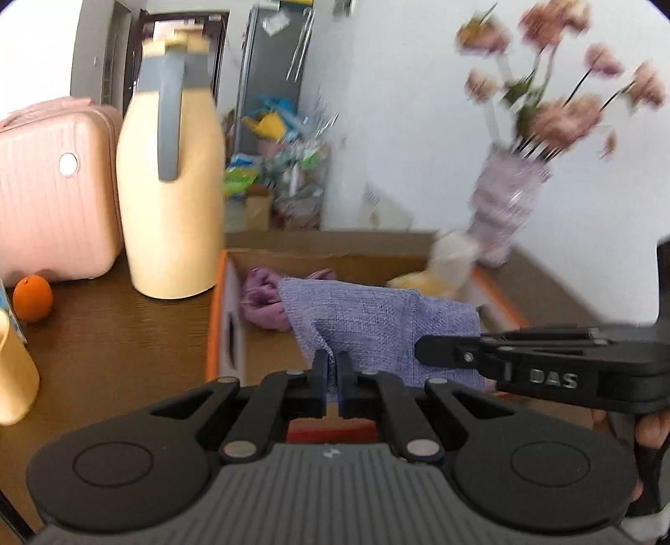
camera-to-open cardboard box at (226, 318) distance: 278 mm
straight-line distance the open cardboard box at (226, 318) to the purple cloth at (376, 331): 168 mm
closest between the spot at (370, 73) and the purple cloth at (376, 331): the purple cloth at (376, 331)
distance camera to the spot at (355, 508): 42 mm
